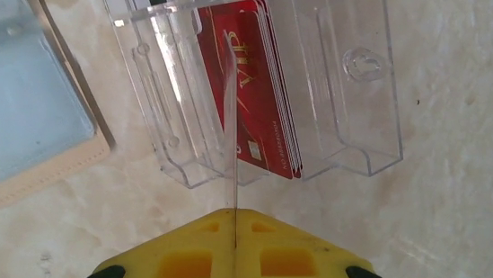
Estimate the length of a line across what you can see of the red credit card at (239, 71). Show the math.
Physical span ≈ 8.8 cm
Endpoints: (223, 4), (264, 169)
Span in the image = √((264 - 223)² + (169 - 4)²) = 170 px
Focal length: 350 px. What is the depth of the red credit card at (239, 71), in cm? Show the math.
Distance = focal length · physical span / span in the image = 350 · 8.8 / 170 = 18.1 cm
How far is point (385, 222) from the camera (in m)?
0.340
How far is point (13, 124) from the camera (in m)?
0.177
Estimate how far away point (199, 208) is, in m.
0.243
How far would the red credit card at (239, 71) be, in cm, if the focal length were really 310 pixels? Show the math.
Distance = focal length · physical span / span in the image = 310 · 8.8 / 170 = 16.0 cm
